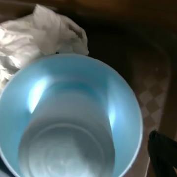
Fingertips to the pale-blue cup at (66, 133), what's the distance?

around 1.5 centimeters

